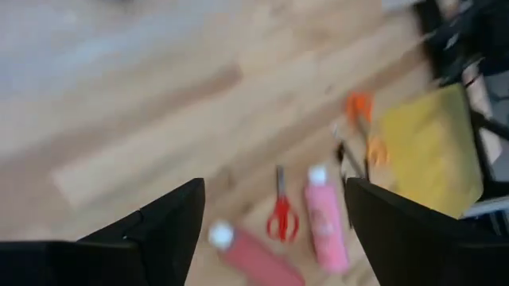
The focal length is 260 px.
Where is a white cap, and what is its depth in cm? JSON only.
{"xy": [221, 231], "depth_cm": 33.4}
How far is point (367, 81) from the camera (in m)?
0.504
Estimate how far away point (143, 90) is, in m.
0.322
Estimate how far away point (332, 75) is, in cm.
46.5
